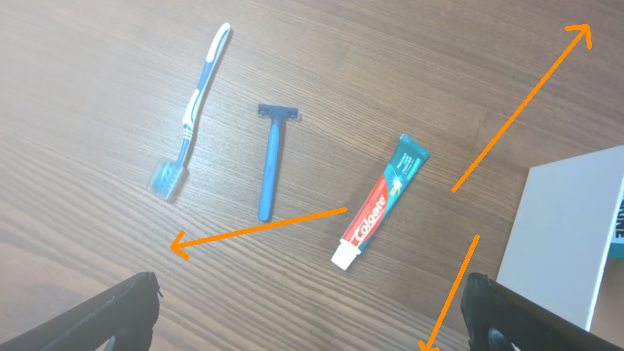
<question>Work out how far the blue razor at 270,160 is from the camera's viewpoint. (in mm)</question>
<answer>around 298mm</answer>
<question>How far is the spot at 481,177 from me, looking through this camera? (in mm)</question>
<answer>around 324mm</answer>
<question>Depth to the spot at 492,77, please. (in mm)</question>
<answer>around 345mm</answer>
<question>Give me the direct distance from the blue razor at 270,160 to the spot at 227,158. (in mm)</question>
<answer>around 45mm</answer>
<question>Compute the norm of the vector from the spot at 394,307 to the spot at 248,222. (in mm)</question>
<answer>around 160mm</answer>
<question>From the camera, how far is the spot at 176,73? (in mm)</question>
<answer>around 322mm</answer>
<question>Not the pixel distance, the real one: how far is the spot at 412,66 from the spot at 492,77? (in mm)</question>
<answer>around 90mm</answer>
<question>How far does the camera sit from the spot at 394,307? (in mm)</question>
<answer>around 297mm</answer>
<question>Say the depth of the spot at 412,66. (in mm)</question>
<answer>around 341mm</answer>
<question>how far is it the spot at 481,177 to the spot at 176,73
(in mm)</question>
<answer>around 330mm</answer>
